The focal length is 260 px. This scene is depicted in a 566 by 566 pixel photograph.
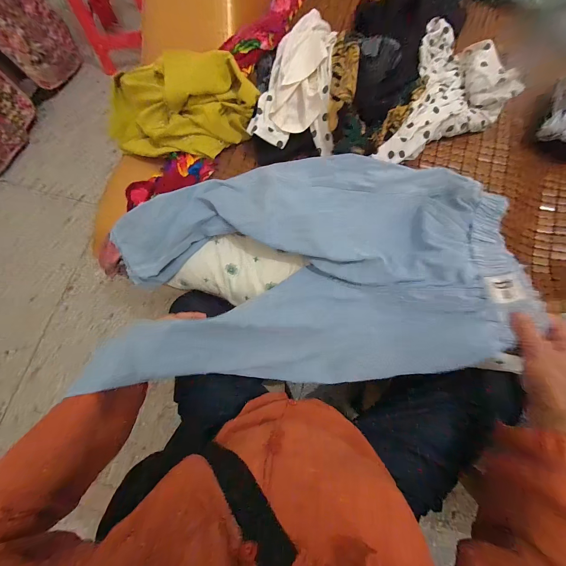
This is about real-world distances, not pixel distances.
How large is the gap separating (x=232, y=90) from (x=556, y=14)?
765 mm

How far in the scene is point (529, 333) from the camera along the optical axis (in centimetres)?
34.1

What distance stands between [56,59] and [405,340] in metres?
1.78

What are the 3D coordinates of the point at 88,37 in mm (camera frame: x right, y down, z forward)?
(-898, -1131, 1189)

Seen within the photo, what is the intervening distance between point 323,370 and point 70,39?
175.9cm

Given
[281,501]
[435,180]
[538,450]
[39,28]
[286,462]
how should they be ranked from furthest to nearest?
[39,28]
[435,180]
[538,450]
[286,462]
[281,501]

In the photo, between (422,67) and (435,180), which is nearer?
(435,180)

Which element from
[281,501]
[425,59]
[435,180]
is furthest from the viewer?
[425,59]

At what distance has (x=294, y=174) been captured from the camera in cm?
49.6

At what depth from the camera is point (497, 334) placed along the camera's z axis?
1.184 ft

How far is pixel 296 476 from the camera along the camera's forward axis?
24.8 cm

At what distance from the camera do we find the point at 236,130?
55.2 centimetres

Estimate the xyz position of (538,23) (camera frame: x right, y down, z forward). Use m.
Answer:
(0.605, -0.615, 0.612)

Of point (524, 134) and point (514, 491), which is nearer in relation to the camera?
point (514, 491)

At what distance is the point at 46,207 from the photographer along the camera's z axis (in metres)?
1.13

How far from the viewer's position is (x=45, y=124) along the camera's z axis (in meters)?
1.17

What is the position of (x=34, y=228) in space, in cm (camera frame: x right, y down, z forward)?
(-104.7, -22.9, 108.7)

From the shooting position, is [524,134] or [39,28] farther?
[39,28]

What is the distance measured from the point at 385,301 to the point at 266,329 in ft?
0.68

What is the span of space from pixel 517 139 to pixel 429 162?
0.627 feet

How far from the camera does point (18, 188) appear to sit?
3.475 ft

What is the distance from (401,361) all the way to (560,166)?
52.8cm

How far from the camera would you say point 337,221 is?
46.8 centimetres
